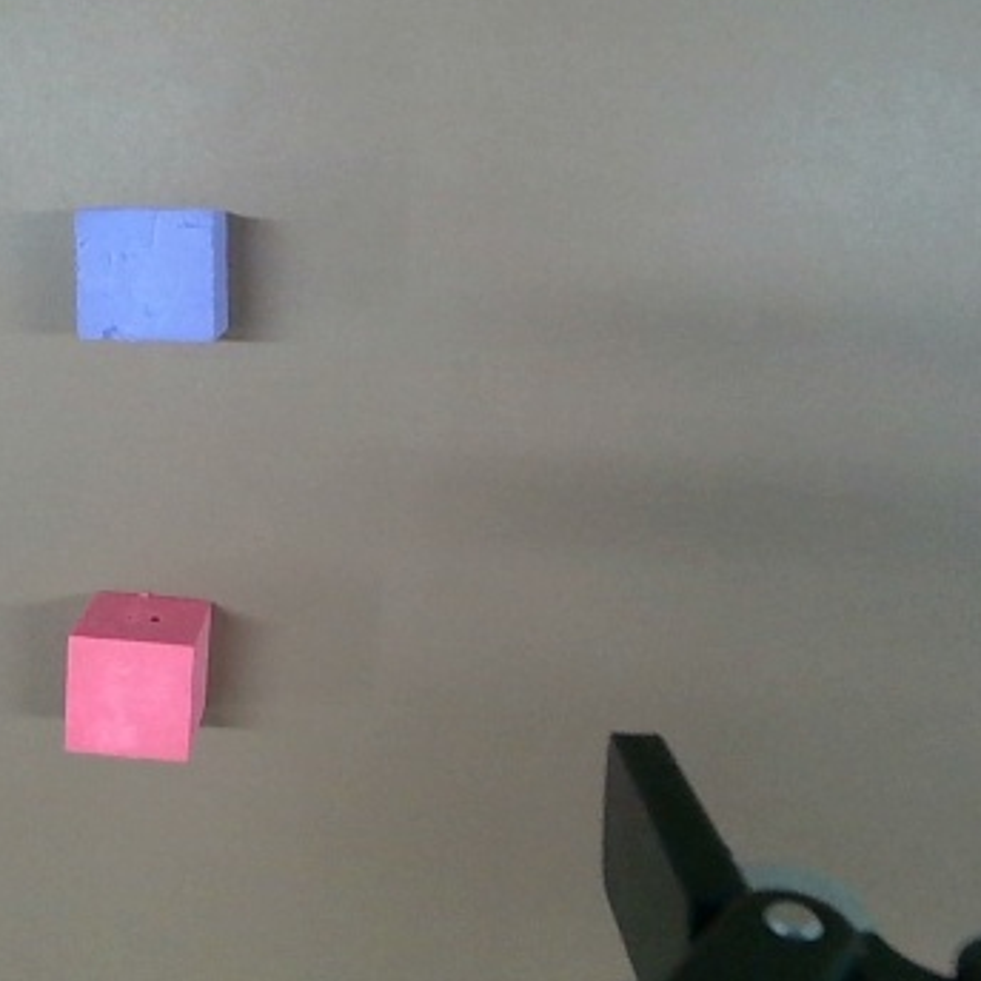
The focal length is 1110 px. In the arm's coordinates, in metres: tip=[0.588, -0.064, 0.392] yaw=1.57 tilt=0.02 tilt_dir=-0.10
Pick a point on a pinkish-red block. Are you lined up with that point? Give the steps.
Pinkish-red block: pixel (135, 691)
Spot straight below the gripper: (333, 413)
Gap right in the picture ≈ -0.096 m
Gap up in the picture ≈ -0.123 m
Picture right, in the arm's axes = (cos(yaw), sin(yaw)) = (cos(1.57), sin(1.57)) = (0.001, 1.000)
Picture up, in the arm's axes = (-sin(yaw), cos(yaw)) = (-1.000, 0.001)
Move = gap right × picture right + gap up × picture up = -0.096 × (0.001, 1.000) + (-0.123) × (-1.000, 0.001) = (0.123, -0.096) m
New position = tip + move = (0.588, -0.064) + (0.123, -0.096) = (0.711, -0.160) m
Distance to move = √(0.123² + (-0.096)²) = 0.156 m
Lined up (within 0.02 m)? 0.156 ≥ 0.02, so no
